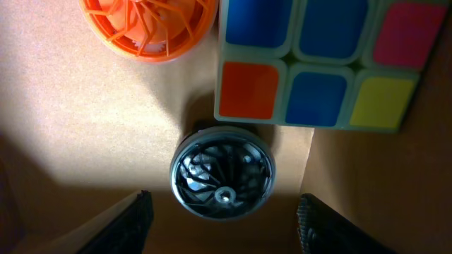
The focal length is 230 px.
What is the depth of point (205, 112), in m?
0.12
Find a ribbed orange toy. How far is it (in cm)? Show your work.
Position in the image: (151, 29)
Endpoints: (94, 31), (207, 31)
Size in pixels = 207 − 94 = 113 px
Real size ≈ 4.4 cm
Depth = focal length × real size / size in pixels = 230 × 4.4 / 113 = 9.0 cm
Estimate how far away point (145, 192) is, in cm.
9.1
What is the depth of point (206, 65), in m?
0.11
